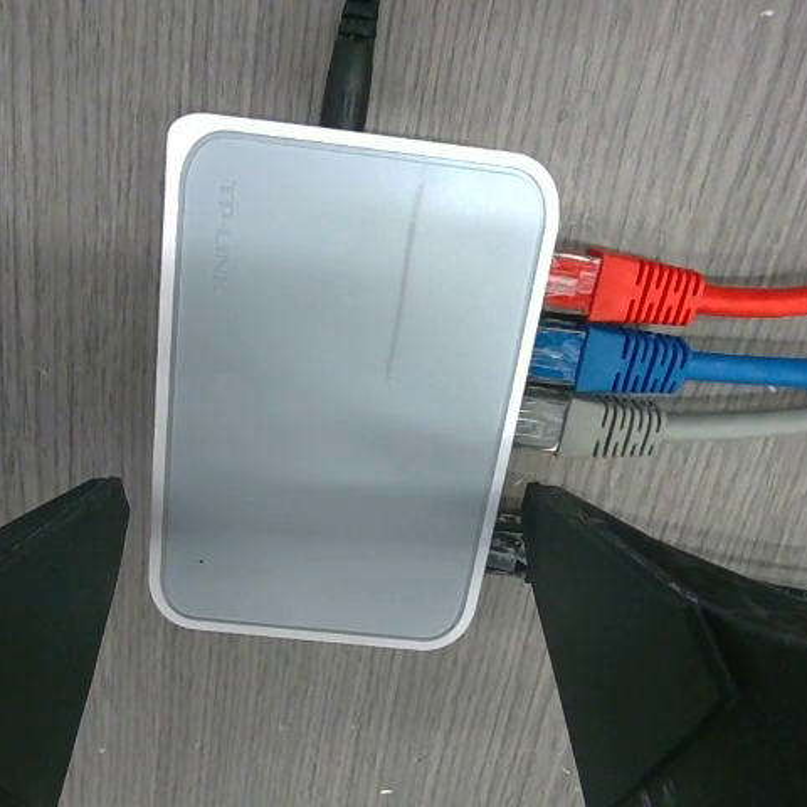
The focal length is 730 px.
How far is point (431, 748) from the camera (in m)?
0.196
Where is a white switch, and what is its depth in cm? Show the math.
Position in the image: (345, 379)
Endpoints: (318, 641), (367, 134)
Apparent size = √((367 − 318)² + (641 − 134)²) = 509 px
Actual size ≈ 10.2 cm
Depth = focal length × actual size ÷ apparent size = 730 × 10.2 ÷ 509 = 14.6 cm
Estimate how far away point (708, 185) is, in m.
0.147
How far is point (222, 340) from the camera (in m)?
0.133
